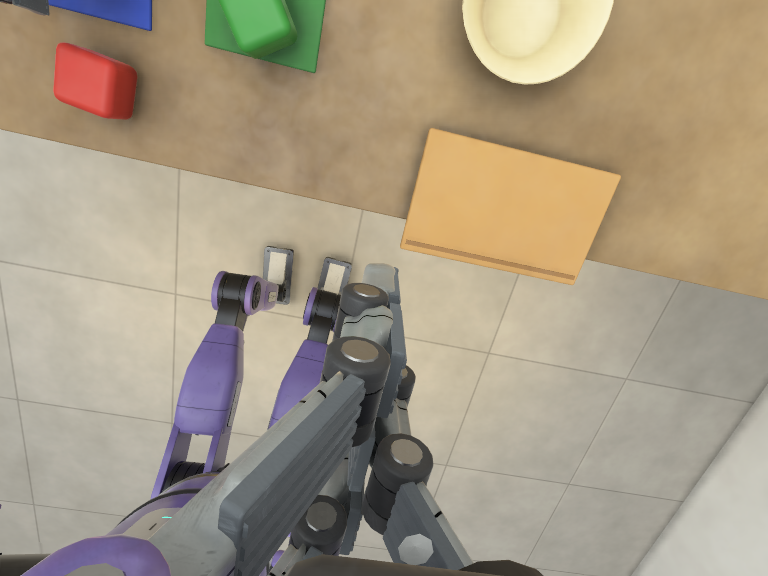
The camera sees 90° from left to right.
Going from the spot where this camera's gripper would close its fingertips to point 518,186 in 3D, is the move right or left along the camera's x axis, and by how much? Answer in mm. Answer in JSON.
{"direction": "right", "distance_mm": 155}

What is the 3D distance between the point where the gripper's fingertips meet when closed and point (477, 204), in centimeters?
32.1

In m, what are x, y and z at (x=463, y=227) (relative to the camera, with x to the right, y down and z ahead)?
(0.091, -0.069, 0.435)

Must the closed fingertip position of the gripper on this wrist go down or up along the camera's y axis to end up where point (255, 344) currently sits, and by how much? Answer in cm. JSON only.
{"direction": "down", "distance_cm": 18.7}

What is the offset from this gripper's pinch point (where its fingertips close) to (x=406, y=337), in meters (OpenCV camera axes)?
(0.093, 0.161, 1.322)

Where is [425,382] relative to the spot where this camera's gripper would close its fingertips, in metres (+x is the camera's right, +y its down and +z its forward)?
(0.175, 0.355, 1.403)

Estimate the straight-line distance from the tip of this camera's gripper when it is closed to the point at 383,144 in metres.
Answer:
0.323

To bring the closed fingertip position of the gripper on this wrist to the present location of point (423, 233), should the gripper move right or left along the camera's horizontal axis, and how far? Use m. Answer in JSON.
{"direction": "right", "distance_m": 0.052}

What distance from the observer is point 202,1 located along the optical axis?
14.31 inches

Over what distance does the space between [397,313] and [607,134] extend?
42.6 centimetres

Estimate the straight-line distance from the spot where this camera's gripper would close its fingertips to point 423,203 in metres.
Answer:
0.304

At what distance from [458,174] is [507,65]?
0.356ft

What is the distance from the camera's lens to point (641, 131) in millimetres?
417

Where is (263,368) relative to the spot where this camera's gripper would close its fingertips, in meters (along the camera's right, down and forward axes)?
(-0.470, 0.288, 1.358)

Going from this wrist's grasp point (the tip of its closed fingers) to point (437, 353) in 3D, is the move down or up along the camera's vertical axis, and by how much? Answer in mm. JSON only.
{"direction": "down", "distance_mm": 228}

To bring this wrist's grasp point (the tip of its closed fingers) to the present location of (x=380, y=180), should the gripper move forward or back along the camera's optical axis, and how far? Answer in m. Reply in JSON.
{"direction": "forward", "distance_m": 0.278}

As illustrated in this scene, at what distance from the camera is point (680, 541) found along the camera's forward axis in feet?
5.996

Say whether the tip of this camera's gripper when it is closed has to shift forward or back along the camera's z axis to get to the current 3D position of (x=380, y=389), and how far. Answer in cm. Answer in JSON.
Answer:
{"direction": "back", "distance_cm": 6.5}

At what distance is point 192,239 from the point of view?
1.309 m

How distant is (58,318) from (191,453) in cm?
75.1
